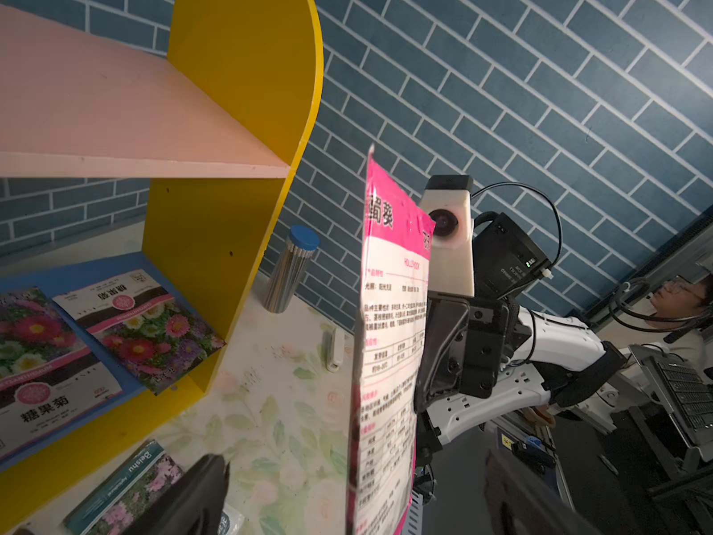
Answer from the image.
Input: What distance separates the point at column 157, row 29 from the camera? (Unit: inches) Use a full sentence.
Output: Relative to the camera, the point at column 157, row 29 sits at a depth of 23 in.
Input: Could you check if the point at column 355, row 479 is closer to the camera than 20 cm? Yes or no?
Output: Yes
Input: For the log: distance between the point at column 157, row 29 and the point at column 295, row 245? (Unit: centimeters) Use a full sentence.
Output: Going straight from the point at column 157, row 29 to the point at column 295, row 245 covers 44 cm.
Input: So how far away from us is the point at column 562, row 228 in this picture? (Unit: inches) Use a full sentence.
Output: Measured from the camera, the point at column 562, row 228 is 25 in away.
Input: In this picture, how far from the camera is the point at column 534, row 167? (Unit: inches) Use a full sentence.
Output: The distance from the camera to the point at column 534, row 167 is 24 in.
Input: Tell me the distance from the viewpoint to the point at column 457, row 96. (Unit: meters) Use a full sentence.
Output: From the lens, the point at column 457, row 96 is about 0.60 m away.
